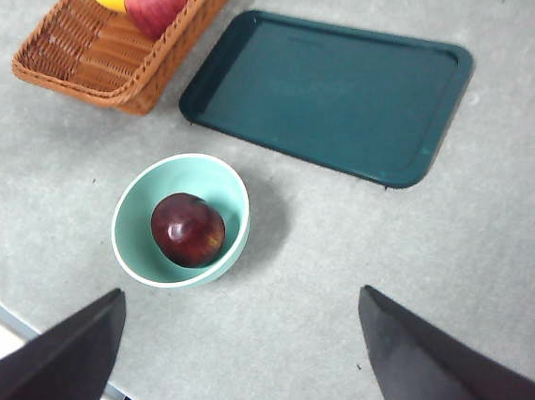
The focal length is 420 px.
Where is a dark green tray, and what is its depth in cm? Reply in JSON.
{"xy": [328, 92], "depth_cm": 42.7}
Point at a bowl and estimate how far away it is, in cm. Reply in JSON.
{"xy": [136, 201], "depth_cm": 38.9}
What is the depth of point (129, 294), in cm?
39.2
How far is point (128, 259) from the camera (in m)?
0.355
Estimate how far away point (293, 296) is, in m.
0.350
